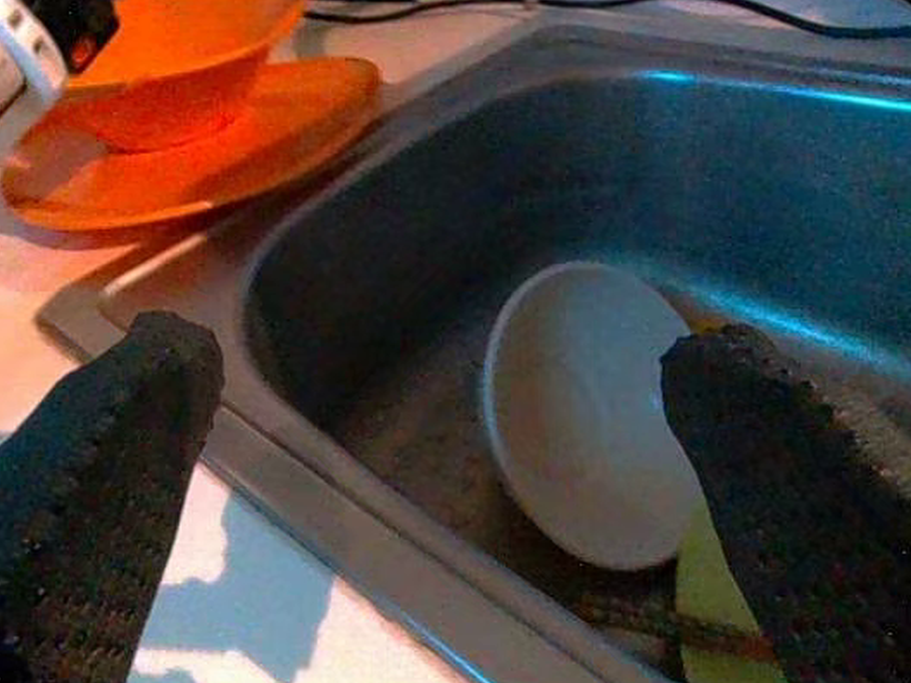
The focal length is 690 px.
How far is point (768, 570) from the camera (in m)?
0.08
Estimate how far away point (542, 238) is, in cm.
50.2
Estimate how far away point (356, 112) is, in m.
0.40
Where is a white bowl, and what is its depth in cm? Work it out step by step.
Location: (590, 456)
Edges: (577, 262), (599, 565)
Span in the image = sqrt((599 - 577)^2 + (565 - 262)^2) = 304 px
Physical span: about 16.0 cm
Distance from the camera = focal length * physical span / span in the image = 690 * 16.0 / 304 = 36.3 cm
